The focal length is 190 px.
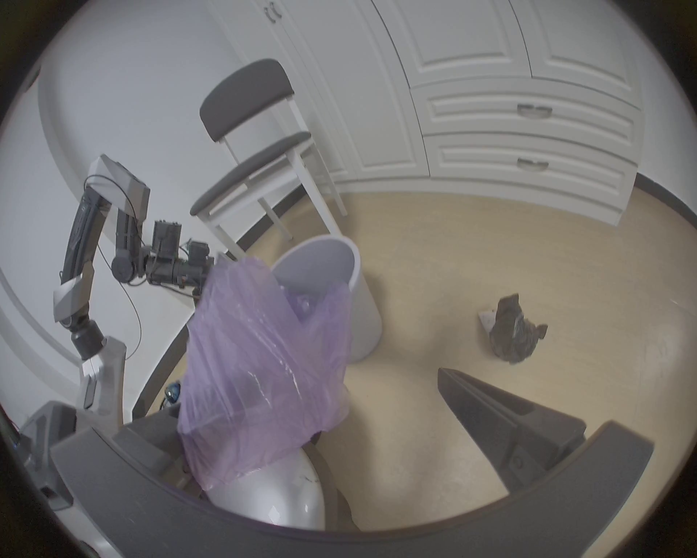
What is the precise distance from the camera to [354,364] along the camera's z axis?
438 mm

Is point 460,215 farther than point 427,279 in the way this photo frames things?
Yes

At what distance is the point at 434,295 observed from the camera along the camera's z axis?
0.47 m

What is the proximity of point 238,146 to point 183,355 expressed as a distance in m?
1.23

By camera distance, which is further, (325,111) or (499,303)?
(325,111)

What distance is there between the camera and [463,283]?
0.45 m

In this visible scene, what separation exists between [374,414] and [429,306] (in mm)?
286

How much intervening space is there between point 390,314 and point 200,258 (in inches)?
18.01

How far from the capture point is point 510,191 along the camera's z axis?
0.54 metres

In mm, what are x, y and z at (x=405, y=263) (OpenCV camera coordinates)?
(179, -51, 576)

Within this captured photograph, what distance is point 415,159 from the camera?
681 millimetres

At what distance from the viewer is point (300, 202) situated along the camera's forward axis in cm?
132.4

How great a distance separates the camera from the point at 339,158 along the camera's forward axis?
900 mm

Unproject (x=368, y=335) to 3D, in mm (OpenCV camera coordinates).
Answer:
(43, 120, 394)

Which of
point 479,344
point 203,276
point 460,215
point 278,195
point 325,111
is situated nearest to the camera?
point 203,276

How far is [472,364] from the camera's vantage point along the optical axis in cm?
33.0

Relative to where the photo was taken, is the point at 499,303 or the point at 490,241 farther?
the point at 490,241

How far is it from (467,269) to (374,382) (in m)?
0.38

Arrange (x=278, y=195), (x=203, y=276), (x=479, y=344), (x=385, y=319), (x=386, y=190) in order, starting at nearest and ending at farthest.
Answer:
1. (x=203, y=276)
2. (x=479, y=344)
3. (x=385, y=319)
4. (x=386, y=190)
5. (x=278, y=195)

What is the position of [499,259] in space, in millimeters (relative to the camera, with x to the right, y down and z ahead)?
(425, -56, 444)

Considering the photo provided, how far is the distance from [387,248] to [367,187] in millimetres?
521

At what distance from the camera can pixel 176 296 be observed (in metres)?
0.72

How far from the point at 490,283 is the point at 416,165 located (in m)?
0.58
